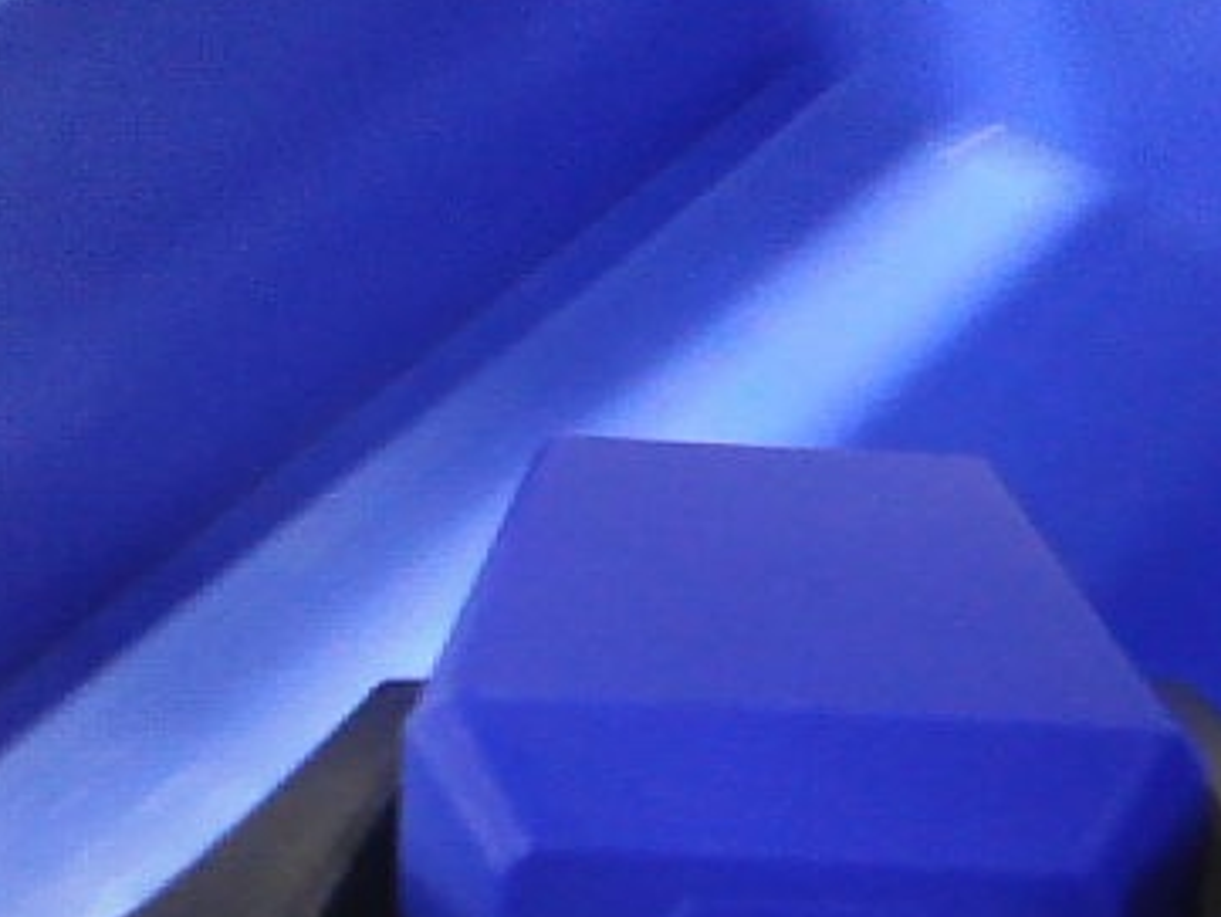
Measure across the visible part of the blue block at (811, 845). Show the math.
True size ≈ 4.4 cm
Endpoints: (400, 845), (1199, 845)
Apparent size = 1199 - 400 = 799 px
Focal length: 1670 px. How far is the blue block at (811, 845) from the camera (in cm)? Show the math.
Distance from the camera = focal length · true size / apparent size = 1670 · 4.4 / 799 = 9.2 cm
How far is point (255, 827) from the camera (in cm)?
9.7
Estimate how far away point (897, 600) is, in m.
0.113
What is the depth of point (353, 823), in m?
0.095
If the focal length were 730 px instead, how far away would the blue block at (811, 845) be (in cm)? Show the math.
Distance from the camera = focal length · true size / apparent size = 730 · 4.4 / 799 = 4.0 cm
